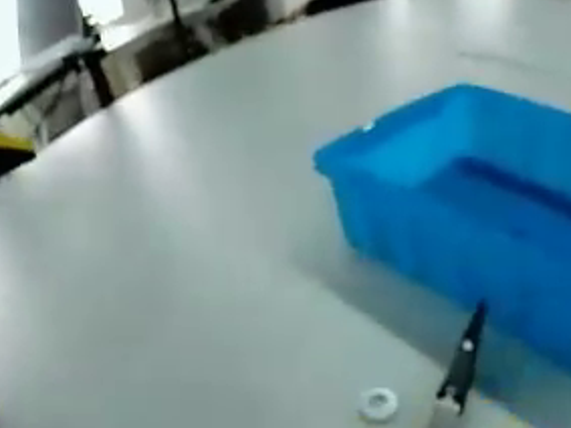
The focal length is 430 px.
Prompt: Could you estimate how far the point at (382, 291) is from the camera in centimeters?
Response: 20.4 centimeters

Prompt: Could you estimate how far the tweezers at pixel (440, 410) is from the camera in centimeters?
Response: 13.1 centimeters

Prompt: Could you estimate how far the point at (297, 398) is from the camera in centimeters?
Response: 16.9 centimeters

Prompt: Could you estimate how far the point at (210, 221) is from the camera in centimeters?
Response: 29.8 centimeters

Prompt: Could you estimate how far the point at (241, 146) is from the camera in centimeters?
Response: 38.6 centimeters

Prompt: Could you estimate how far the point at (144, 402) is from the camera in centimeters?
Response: 19.0 centimeters

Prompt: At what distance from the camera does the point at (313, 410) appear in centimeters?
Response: 16.2 centimeters

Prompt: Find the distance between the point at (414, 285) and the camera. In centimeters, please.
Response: 20.2 centimeters

